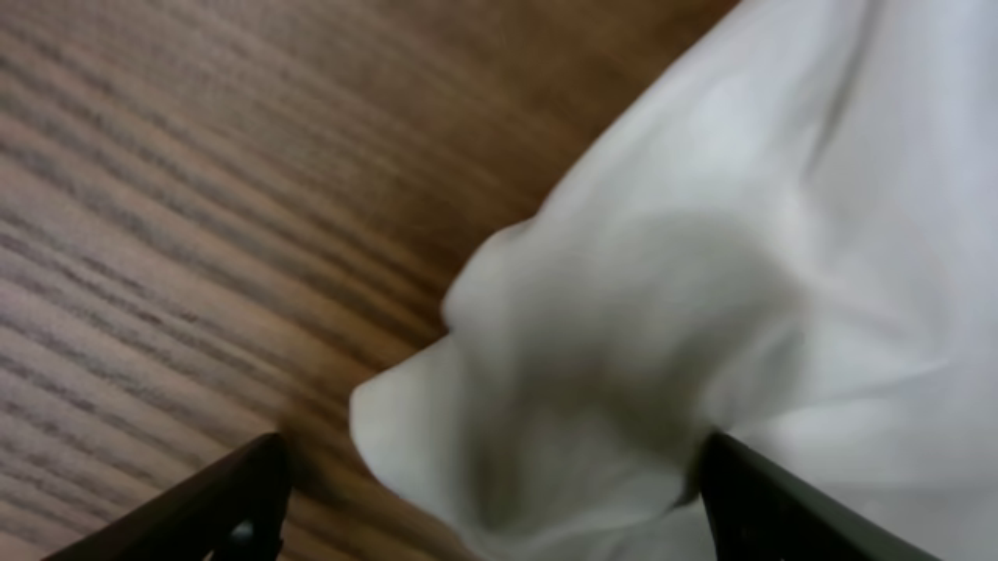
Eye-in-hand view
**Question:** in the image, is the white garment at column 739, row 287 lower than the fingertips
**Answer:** nope

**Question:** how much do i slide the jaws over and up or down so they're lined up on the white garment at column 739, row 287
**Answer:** 1.9 inches right, then 1.1 inches up

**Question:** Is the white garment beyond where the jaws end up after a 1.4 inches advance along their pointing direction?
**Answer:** nope

